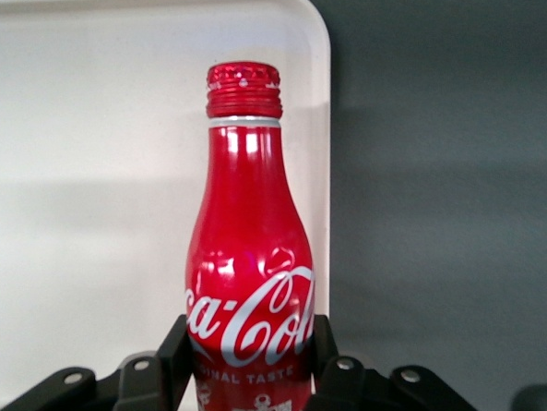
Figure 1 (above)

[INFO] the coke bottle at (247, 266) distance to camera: 120mm
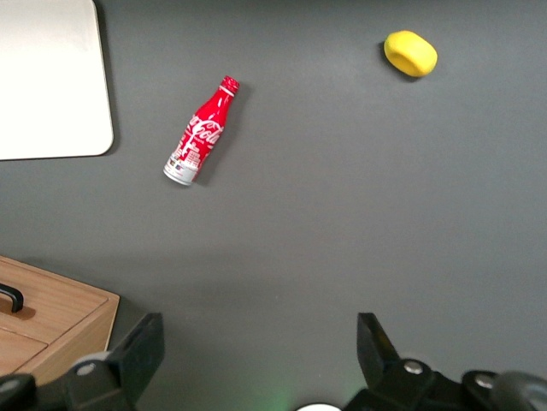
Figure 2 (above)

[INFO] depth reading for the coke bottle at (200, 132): 522mm
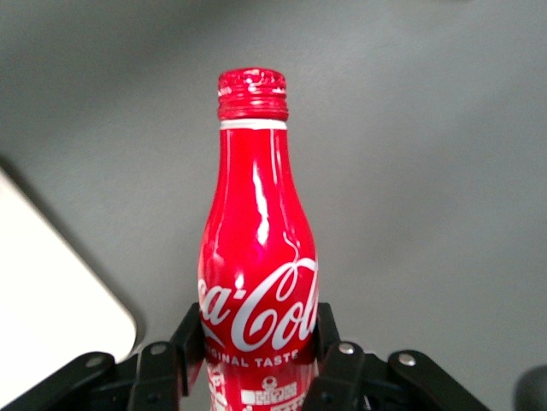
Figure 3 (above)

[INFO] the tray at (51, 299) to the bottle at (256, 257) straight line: 338mm
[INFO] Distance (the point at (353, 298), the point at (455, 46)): 297mm
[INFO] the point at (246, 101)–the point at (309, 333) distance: 96mm
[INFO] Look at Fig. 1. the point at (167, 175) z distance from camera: 223mm
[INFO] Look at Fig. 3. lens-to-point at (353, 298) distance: 379mm
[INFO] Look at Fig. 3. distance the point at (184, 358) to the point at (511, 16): 450mm
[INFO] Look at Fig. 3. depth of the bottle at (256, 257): 120mm
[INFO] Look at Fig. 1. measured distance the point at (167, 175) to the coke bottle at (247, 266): 124mm
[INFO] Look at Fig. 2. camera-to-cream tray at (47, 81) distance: 565mm
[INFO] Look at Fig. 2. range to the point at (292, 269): 607mm
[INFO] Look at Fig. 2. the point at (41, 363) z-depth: 447mm
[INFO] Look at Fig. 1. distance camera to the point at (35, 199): 230mm
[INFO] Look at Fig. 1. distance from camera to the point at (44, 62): 217mm
